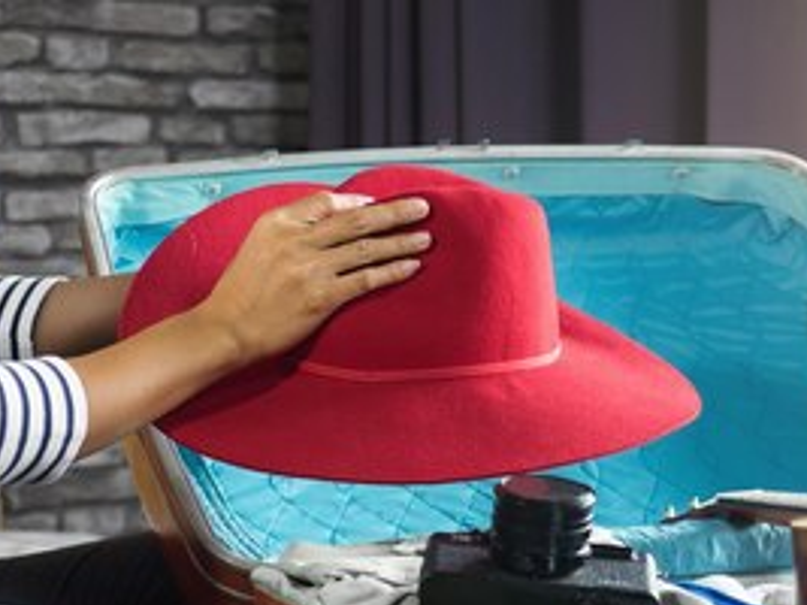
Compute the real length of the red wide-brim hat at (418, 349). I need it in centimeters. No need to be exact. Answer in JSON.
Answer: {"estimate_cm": 36}
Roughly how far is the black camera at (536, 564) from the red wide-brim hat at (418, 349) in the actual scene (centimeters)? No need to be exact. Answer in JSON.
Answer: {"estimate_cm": 23}
